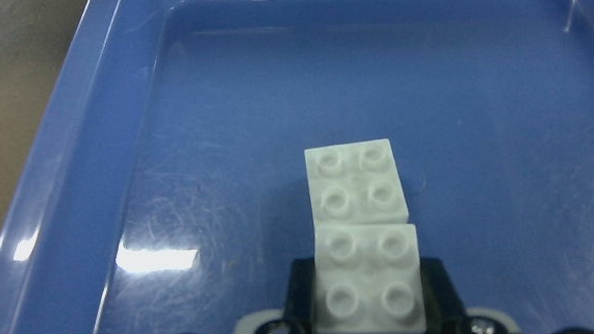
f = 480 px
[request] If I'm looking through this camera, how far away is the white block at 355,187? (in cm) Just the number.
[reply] 16.8
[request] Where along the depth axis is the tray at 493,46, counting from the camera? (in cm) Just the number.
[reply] 23.9
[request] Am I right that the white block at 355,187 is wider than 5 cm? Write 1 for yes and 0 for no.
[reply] 0
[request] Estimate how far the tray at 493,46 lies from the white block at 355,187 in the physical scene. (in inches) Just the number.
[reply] 4.6
